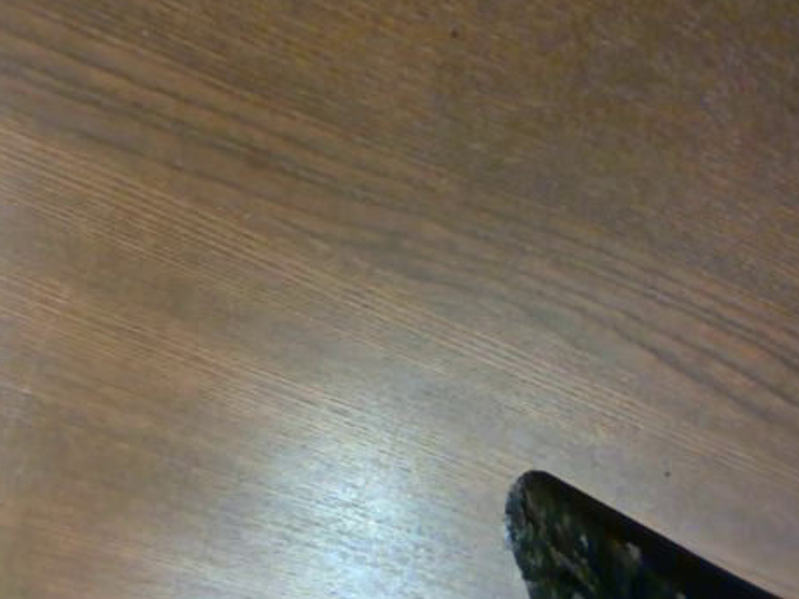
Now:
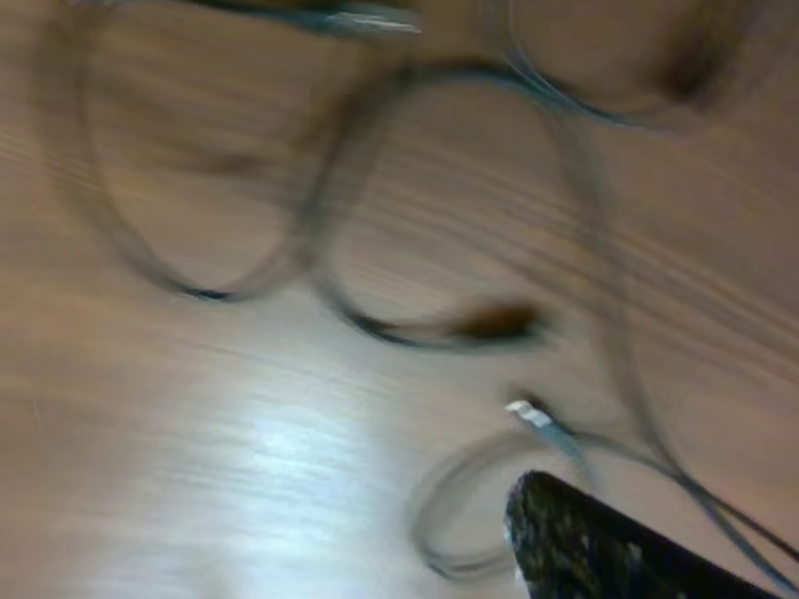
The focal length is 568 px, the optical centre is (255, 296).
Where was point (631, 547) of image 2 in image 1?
on the gripper
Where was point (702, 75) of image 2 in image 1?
out of view
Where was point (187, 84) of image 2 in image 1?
[333, 159]
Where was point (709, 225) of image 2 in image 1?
out of view
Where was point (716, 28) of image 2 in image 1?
out of view
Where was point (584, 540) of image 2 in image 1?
on the gripper
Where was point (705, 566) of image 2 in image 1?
on the gripper
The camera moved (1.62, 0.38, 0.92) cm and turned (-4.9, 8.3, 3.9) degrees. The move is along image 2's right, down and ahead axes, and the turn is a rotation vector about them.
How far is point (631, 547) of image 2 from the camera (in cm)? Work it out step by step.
Match in image 1: it moves with the camera, so can't triangulate
Depth by eye ≈ 7.0 cm
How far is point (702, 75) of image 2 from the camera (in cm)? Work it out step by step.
Match in image 1: out of view, so can't triangulate
Depth by eye ≈ 20.2 cm
